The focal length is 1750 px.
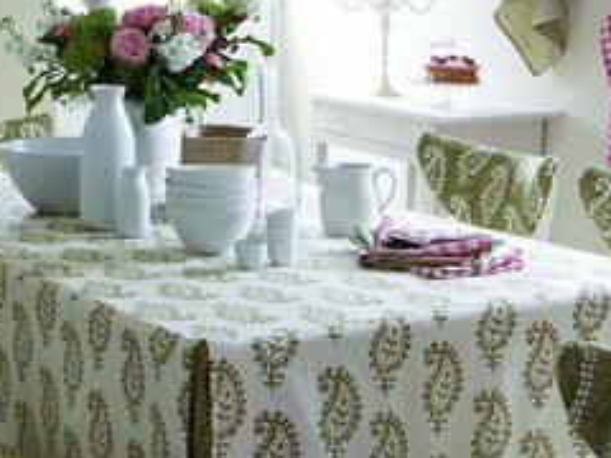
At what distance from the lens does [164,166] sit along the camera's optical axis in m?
3.39

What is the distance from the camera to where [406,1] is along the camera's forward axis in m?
6.14

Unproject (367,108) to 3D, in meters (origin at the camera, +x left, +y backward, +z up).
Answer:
(-0.20, -5.69, 0.39)

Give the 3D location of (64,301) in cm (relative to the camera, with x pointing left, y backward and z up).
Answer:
(38, -274, -11)

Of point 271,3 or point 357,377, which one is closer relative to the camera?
point 357,377

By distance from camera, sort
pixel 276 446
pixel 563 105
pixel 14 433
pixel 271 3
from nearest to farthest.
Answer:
pixel 276 446 → pixel 14 433 → pixel 563 105 → pixel 271 3

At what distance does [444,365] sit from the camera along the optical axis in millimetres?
2659

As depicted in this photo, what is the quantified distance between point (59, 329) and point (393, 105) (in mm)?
2945

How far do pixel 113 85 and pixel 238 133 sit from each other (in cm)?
29

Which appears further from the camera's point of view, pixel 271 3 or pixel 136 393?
pixel 271 3

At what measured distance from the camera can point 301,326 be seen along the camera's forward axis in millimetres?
2536

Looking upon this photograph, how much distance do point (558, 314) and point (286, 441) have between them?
526mm

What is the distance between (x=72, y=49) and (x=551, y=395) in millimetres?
1076

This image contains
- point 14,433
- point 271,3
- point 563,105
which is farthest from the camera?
point 271,3

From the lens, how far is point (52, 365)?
9.16ft

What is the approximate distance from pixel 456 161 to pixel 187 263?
0.99 m

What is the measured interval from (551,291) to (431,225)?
53 cm

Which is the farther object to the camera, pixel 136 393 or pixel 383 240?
pixel 383 240

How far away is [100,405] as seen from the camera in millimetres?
2653

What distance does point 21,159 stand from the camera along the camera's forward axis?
3.35 m

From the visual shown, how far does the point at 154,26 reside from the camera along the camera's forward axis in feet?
10.3

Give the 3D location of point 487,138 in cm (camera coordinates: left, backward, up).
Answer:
(-56, -545, 28)

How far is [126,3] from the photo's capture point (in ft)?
21.6
